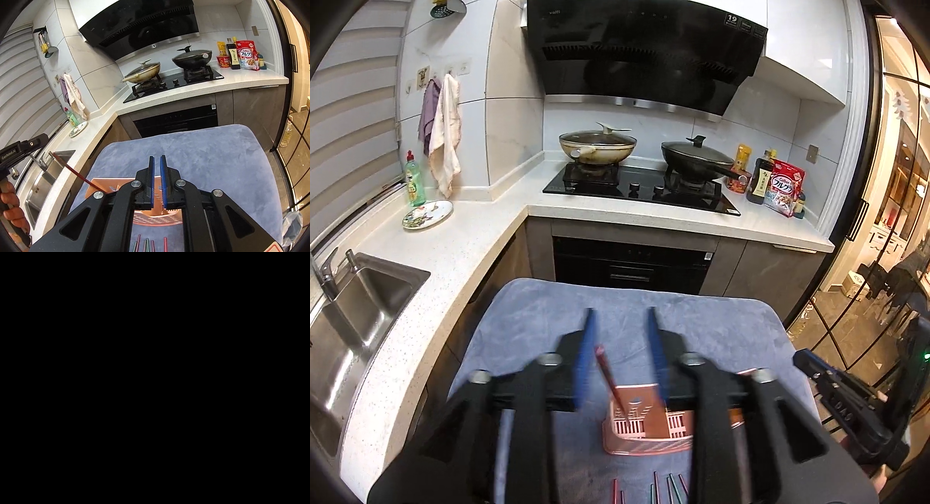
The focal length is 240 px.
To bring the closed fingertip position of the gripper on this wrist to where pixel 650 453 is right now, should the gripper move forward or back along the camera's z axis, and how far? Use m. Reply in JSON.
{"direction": "forward", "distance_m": 0.118}

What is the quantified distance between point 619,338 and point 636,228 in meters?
0.412

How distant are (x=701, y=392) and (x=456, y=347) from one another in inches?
19.41

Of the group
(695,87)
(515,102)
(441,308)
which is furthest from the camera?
(695,87)

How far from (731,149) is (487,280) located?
1245 millimetres

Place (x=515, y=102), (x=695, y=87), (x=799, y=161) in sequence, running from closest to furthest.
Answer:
(x=515, y=102), (x=695, y=87), (x=799, y=161)

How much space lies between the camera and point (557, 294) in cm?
49.0

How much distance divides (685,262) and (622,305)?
421 millimetres

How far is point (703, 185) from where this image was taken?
930 millimetres

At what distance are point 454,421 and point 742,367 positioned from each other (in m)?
0.472

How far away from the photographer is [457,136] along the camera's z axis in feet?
1.849

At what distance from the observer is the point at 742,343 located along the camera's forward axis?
0.429 meters

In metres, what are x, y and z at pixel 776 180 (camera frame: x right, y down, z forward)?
(0.725, -0.331, 0.908)

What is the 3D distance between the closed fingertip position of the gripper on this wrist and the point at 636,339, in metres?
0.321

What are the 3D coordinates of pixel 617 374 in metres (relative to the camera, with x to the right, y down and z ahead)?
(-0.003, 0.202, 0.360)

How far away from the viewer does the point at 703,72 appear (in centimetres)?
73.3

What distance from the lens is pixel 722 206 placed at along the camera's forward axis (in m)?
0.854

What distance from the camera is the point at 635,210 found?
29.26 inches

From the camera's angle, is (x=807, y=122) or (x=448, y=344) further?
(x=807, y=122)

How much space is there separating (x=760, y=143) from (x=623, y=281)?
1.051 m

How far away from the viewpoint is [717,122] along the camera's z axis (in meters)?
1.025

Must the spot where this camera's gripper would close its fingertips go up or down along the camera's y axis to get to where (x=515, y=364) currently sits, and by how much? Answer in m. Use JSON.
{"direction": "down", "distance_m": 0.154}

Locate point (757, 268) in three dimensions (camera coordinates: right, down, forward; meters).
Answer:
(0.543, 0.062, 0.837)

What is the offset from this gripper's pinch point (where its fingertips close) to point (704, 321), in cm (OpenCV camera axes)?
(17.8, 11.2, 34.2)

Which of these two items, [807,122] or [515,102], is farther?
[807,122]

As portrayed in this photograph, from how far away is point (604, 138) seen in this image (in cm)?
81.3
